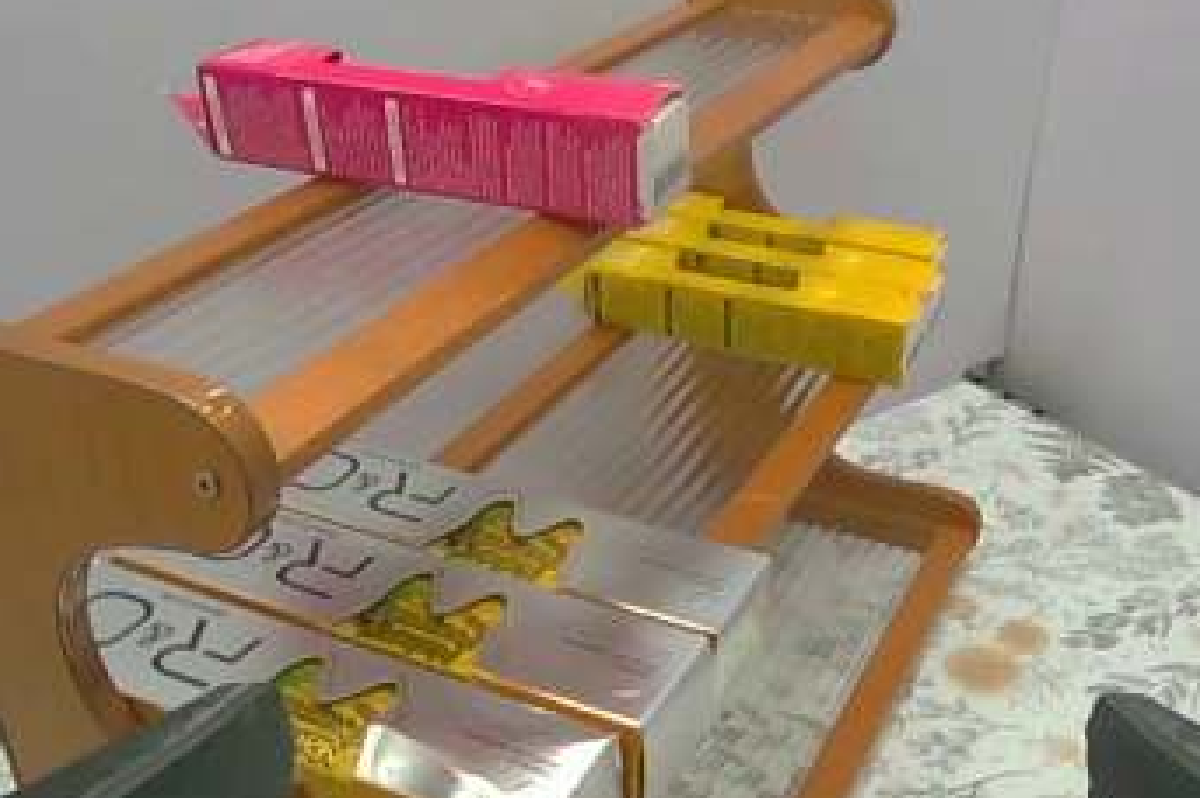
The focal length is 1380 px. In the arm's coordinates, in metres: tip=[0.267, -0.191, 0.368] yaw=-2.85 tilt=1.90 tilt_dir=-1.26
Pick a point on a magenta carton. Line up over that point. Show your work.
Magenta carton: at (589, 148)
Going straight down, the gripper lands: below the picture
Offset right in the picture ≈ -0.033 m
Offset up in the picture ≈ 0.290 m
Picture right, in the arm's axes = (cos(yaw), sin(yaw)) = (cos(-2.85), sin(-2.85)) = (-0.958, -0.287)
Picture up, in the arm's axes = (-sin(yaw), cos(yaw)) = (0.287, -0.958)
Move = offset right · picture right + offset up · picture up = -0.033 · (-0.958, -0.287) + 0.290 · (0.287, -0.958) = (0.115, -0.268) m
Target = tip + move = (0.267, -0.191) + (0.115, -0.268) = (0.382, -0.459) m
Length of the move = √(0.115² + (-0.268)²) = 0.292 m
Lined up before moving (within 0.02 m)? 0.292 ≥ 0.02, so no
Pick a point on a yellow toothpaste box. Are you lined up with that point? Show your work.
Yellow toothpaste box: at (488, 789)
Going straight down, the gripper lands: below the picture
Offset right in the picture ≈ -0.047 m
Offset up in the picture ≈ 0.148 m
Picture right, in the arm's axes = (cos(yaw), sin(yaw)) = (cos(-2.85), sin(-2.85)) = (-0.958, -0.287)
Picture up, in the arm's axes = (-sin(yaw), cos(yaw)) = (0.287, -0.958)
Move = offset right · picture right + offset up · picture up = -0.047 · (-0.958, -0.287) + 0.148 · (0.287, -0.958) = (0.088, -0.128) m
Target = tip + move = (0.267, -0.191) + (0.088, -0.128) = (0.355, -0.319) m
Length of the move = √(0.088² + (-0.128)²) = 0.155 m
Lined up (within 0.02 m)? 0.155 ≥ 0.02, so no
